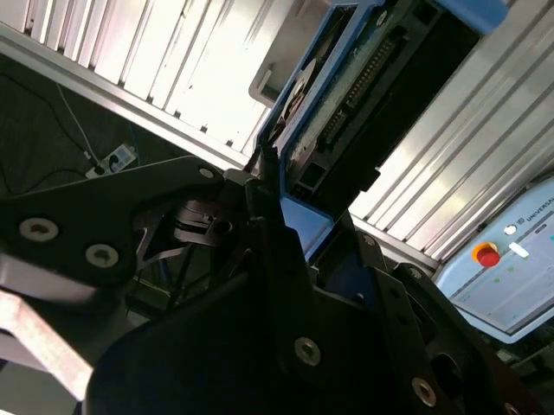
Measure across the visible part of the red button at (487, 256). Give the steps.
Physical size ≈ 3.1 cm
Opposite edges: (480, 249), (495, 265)
Size in the image = √((495 − 480)² + (265 − 249)²) = 22 px
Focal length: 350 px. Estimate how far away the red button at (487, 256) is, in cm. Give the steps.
Distance = focal length × physical size / size in the image = 350 × 3.1 / 22 = 49.3 cm
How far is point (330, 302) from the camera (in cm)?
8.8
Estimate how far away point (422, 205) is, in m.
0.523
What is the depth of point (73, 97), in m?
1.269
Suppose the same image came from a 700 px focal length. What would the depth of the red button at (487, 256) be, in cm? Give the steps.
Distance = focal length × physical size / size in the image = 700 × 3.1 / 22 = 98.6 cm
